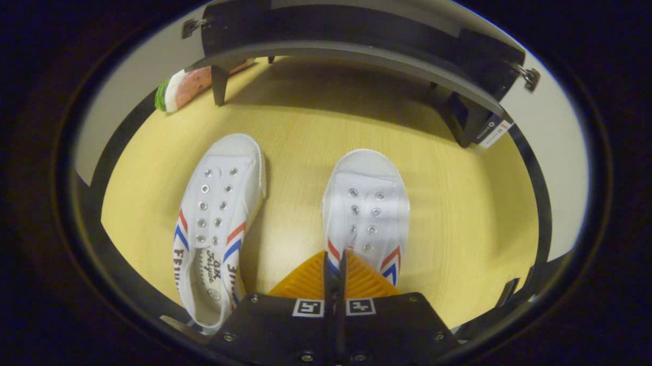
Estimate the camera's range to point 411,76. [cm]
38
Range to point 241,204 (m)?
0.13
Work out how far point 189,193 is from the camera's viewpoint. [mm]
128
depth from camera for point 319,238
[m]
0.16
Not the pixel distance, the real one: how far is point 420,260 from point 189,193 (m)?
0.25
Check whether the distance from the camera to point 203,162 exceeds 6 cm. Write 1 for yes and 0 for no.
1
